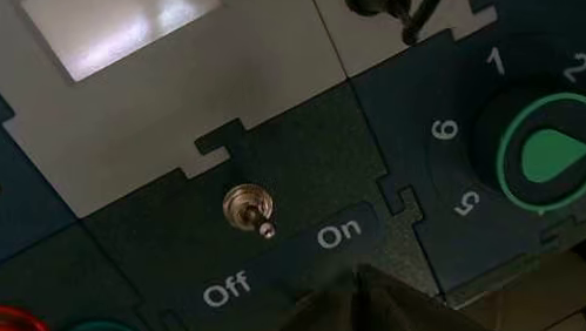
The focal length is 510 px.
Question: Compute the depth of the green-edged knob in camera coordinates. Give it in metres. Reply in plain English.
Answer: Estimated at 0.166 metres.

Question: From this vantage point, how far off is the spot at 425,136 in metres? Reply in plain English.
Answer: It's about 0.179 metres away.

